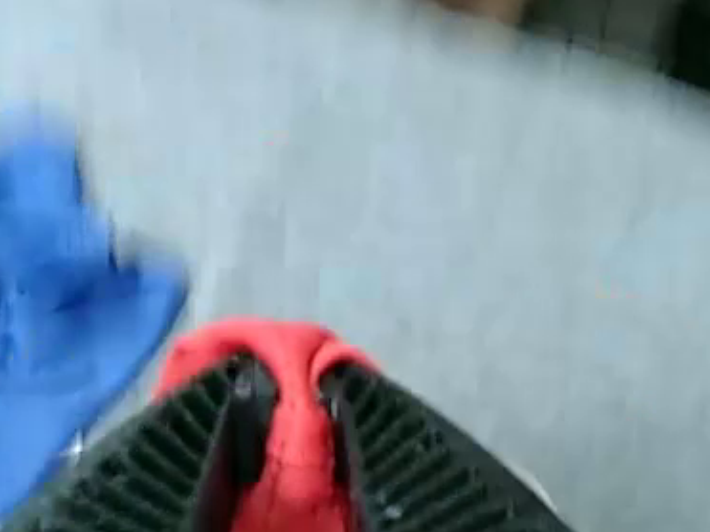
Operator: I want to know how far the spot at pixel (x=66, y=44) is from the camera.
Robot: approx. 49.1 cm
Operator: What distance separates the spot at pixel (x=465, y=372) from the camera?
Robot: approx. 42.1 cm
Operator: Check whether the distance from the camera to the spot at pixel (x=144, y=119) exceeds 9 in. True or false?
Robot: true
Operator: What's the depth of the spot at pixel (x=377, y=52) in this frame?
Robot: approx. 50.8 cm
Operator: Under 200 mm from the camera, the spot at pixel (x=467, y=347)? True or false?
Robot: false
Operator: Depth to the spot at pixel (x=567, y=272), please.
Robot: approx. 45.1 cm
